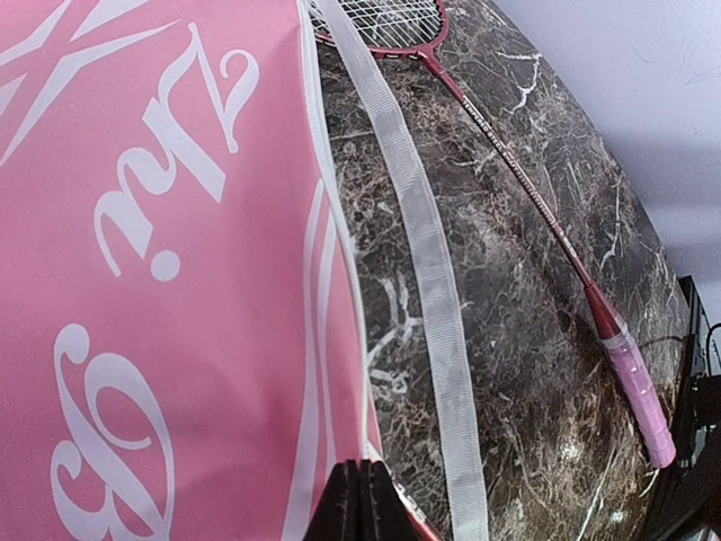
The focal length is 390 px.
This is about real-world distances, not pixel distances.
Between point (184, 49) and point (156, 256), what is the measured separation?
0.102 meters

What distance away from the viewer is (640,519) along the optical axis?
0.791 feet

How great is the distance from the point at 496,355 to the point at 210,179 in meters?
0.171

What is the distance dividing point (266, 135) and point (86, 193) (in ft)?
0.260

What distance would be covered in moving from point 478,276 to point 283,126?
13.3cm

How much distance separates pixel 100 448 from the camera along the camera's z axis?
10.3 cm

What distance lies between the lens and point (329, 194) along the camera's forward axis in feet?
0.549

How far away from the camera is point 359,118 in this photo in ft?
0.677

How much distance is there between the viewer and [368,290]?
178 millimetres

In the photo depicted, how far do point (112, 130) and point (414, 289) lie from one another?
15.6 cm

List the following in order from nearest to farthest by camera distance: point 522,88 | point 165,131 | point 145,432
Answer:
point 145,432 < point 165,131 < point 522,88

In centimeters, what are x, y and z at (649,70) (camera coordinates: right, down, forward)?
(37.6, -25.4, 33.9)

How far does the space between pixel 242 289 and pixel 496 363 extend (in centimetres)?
14.3

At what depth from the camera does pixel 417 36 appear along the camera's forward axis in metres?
0.261

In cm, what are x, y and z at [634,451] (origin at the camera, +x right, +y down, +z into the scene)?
(25.4, 16.0, 25.4)

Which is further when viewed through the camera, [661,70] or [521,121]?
[661,70]

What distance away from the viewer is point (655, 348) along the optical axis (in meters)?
0.312

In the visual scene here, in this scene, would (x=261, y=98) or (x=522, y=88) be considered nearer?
(x=261, y=98)

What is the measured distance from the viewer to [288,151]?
16.2 centimetres

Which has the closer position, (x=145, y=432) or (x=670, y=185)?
(x=145, y=432)

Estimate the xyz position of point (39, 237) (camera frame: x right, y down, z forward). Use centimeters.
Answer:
(-11.4, -1.3, 10.9)

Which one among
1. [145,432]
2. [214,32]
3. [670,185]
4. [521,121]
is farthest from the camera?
[670,185]

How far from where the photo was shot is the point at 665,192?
397 mm
